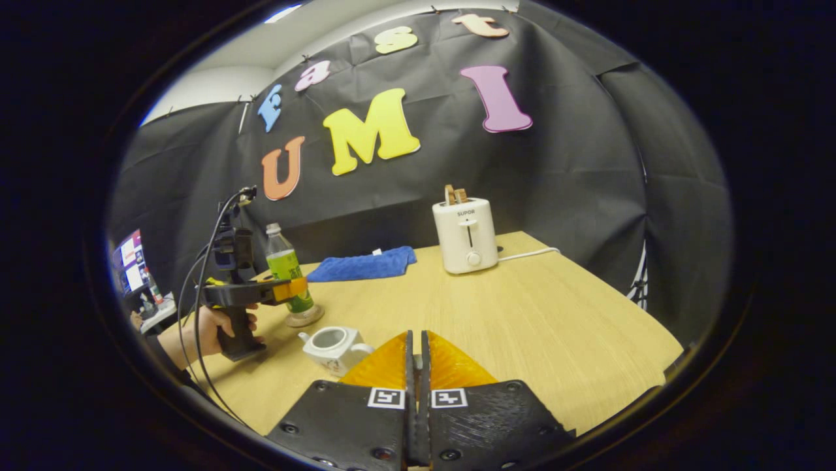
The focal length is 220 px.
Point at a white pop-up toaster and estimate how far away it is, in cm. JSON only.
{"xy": [465, 235], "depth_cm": 44.8}
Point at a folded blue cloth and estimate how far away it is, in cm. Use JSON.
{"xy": [362, 265], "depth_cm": 65.1}
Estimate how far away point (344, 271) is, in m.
0.639
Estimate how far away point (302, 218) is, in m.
0.875
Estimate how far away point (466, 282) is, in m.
0.440
